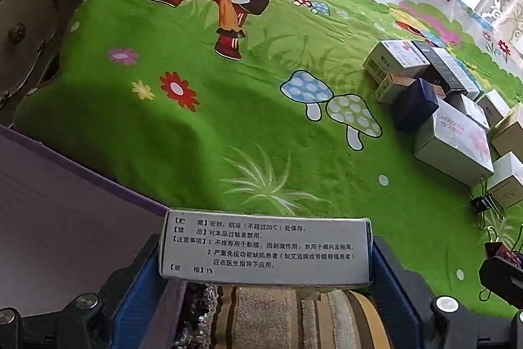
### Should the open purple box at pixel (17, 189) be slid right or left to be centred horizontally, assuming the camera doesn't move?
right

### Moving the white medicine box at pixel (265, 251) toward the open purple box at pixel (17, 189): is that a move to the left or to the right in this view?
left

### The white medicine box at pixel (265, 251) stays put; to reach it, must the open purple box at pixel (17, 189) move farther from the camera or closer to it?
closer

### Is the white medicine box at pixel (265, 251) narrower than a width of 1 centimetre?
no

